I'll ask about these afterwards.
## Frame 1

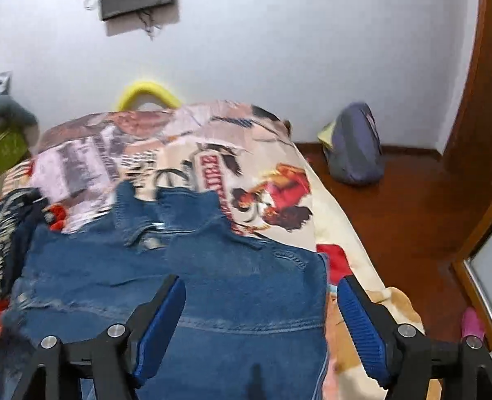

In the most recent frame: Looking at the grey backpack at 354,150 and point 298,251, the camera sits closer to point 298,251.
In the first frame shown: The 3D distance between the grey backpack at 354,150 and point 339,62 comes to 507 mm.
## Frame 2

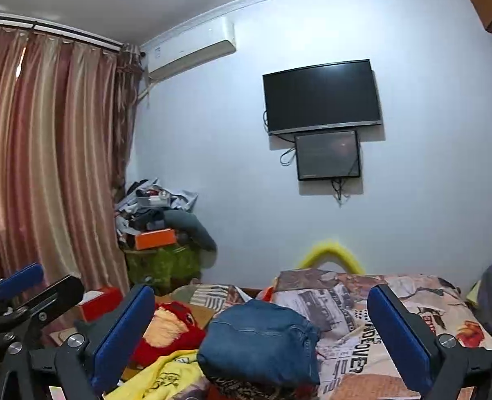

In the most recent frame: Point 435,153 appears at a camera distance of 1147 mm.
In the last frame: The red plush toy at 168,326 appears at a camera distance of 653 mm.
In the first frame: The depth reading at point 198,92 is 1252 mm.
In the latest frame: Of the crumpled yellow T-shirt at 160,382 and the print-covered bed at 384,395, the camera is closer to the print-covered bed.
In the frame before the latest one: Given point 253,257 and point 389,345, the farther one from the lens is point 253,257.
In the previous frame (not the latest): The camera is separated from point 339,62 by 1167 mm.
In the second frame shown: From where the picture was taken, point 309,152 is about 1415 mm away.
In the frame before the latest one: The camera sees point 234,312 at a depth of 265 mm.
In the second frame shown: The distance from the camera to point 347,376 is 407 mm.
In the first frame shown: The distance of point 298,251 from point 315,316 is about 109 mm.
